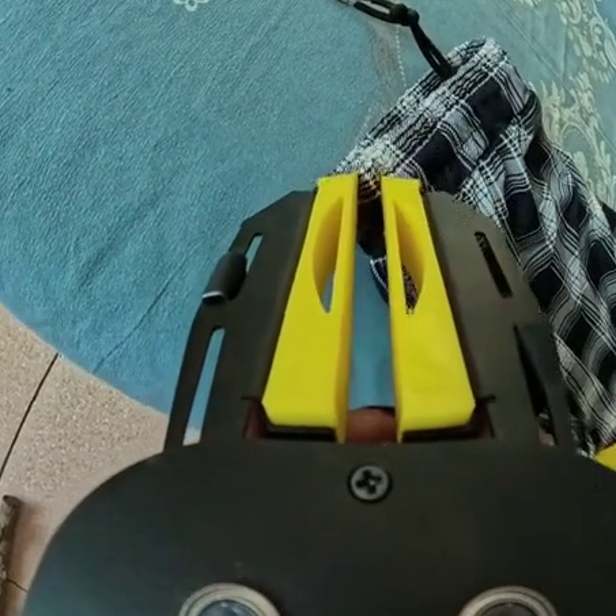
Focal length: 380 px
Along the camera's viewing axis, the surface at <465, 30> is 34.4 centimetres out.
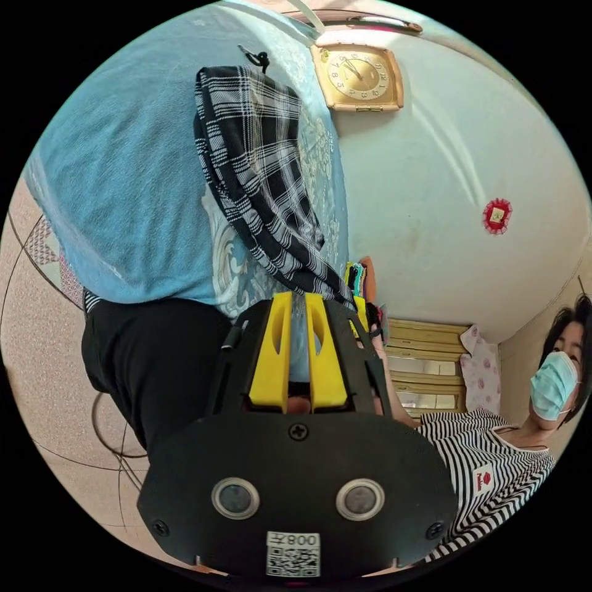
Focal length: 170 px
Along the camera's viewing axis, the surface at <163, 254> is 15.0 centimetres out.
